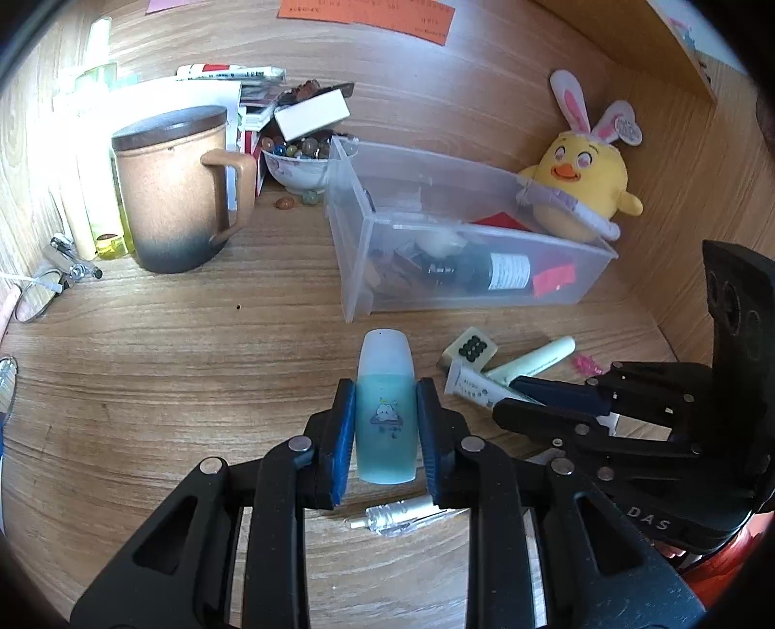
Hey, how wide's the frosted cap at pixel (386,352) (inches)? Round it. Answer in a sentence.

The span of the frosted cap at pixel (386,352) from edge to edge is 1 inch.

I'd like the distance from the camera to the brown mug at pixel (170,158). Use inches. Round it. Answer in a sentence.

Relative to the camera, the brown mug at pixel (170,158) sits at a depth of 5 inches.

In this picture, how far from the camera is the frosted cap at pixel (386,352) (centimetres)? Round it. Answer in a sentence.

In camera coordinates, the frosted cap at pixel (386,352) has a depth of 13 centimetres.

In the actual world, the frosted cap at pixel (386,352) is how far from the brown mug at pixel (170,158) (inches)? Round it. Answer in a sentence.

Going straight from the frosted cap at pixel (386,352) to the brown mug at pixel (170,158) covers 7 inches.

